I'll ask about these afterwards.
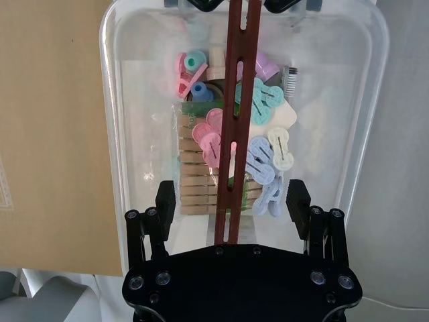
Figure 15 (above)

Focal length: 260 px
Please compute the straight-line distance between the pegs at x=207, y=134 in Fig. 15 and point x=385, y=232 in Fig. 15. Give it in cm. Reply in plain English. About 108.7 centimetres, straight-line.
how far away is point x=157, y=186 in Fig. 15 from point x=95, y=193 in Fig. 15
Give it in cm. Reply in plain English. approx 14.8 centimetres
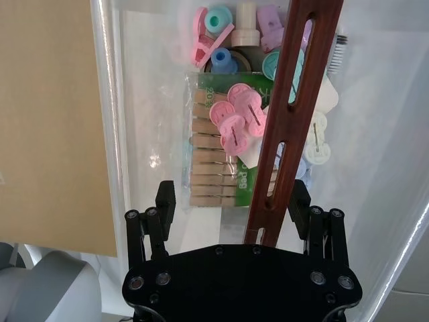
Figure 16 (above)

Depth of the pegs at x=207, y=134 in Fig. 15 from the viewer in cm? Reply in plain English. 30.7 centimetres.
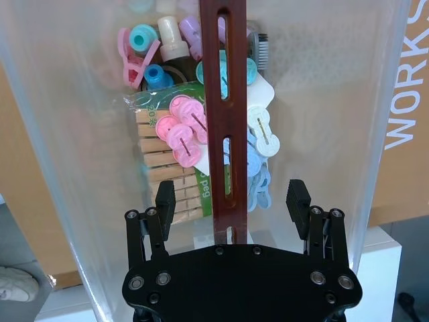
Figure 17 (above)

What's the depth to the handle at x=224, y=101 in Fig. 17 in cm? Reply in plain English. Approximately 12.1 centimetres.
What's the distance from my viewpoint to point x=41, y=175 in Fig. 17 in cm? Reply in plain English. Looks like 30.2 centimetres.
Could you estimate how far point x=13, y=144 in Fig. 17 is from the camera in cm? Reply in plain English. Roughly 28.5 centimetres from the viewpoint.
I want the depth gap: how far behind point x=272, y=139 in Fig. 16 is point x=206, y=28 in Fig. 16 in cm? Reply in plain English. 12.1 centimetres.
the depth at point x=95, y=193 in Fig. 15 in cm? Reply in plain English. 44.8 centimetres, roughly.
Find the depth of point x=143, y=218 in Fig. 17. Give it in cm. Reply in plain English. I'd say 15.1 centimetres.
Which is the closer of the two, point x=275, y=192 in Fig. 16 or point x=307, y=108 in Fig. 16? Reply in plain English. It looks like point x=307, y=108 in Fig. 16 is nearer.
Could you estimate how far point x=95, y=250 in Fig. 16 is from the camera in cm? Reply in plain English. Close to 48.4 centimetres.
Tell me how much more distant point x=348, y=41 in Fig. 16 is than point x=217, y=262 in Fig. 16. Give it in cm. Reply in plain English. Roughly 14.2 centimetres.
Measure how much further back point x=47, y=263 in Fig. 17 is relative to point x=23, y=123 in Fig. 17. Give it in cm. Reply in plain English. 7.7 centimetres more distance.
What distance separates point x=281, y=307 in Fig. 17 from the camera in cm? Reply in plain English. Maybe 9.8 centimetres.
